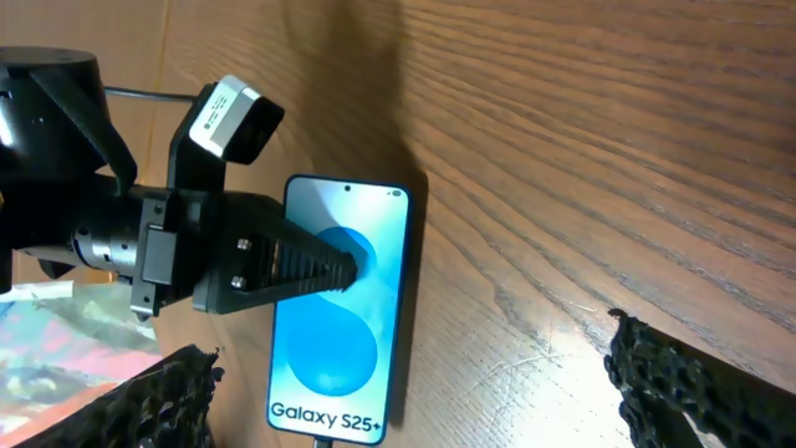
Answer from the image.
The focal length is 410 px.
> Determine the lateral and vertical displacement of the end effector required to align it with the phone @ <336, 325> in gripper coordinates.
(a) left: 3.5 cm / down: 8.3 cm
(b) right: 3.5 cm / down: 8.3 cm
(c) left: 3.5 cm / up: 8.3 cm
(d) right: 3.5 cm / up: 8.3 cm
a
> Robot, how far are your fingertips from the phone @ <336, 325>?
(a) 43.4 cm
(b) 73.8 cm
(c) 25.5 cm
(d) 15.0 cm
d
